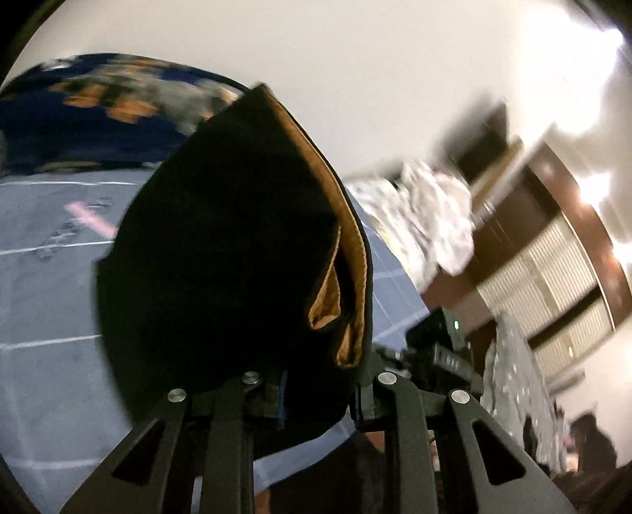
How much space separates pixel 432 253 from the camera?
3.220ft

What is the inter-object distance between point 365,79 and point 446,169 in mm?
1042

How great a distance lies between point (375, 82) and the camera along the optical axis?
0.660 m

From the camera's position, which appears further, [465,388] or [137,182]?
[137,182]

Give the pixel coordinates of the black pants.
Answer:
(221, 257)

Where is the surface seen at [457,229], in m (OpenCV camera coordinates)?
(0.714, -0.142, 1.081)

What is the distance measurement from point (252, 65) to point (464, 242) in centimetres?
120.3

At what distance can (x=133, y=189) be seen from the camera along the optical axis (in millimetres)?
301

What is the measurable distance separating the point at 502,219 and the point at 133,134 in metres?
3.984

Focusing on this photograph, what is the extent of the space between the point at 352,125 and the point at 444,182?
2.029ft

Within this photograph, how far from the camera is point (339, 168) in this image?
38.84 inches

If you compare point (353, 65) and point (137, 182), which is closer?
point (137, 182)

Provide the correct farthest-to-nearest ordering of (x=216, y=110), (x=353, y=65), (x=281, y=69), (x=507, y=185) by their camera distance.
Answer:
1. (x=507, y=185)
2. (x=353, y=65)
3. (x=281, y=69)
4. (x=216, y=110)

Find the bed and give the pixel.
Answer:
[46,276]

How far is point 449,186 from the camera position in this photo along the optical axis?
3.599 feet

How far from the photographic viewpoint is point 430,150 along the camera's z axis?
1.211 m

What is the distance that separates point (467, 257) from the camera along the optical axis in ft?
3.718

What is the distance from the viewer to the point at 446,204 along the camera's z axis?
1.051m

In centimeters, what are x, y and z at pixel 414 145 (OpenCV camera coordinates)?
(50.3, -57.8, 109.1)
